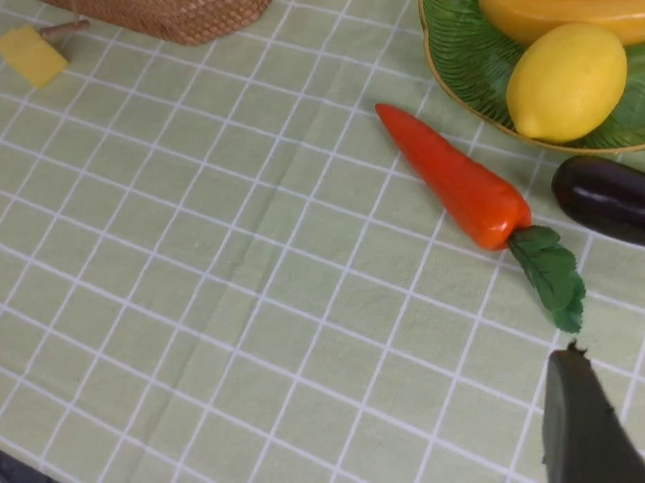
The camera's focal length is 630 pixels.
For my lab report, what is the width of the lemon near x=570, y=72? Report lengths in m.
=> 0.068 m
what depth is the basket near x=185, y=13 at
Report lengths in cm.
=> 49.4 cm
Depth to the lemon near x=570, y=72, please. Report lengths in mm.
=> 376 mm
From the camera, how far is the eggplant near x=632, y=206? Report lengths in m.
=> 0.372 m
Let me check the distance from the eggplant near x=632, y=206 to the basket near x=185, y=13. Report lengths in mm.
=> 361 mm
